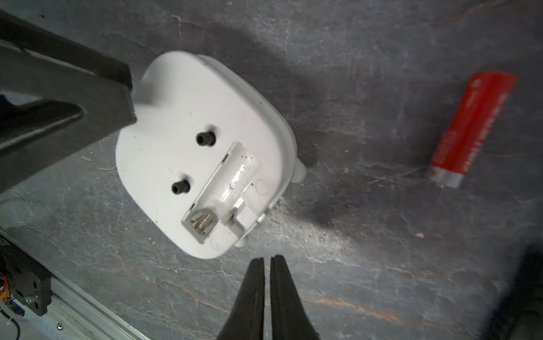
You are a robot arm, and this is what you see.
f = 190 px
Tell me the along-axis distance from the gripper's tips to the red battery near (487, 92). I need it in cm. 2.2 cm
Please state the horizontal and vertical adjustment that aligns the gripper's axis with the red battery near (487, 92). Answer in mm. Right by 92 mm, up by 77 mm
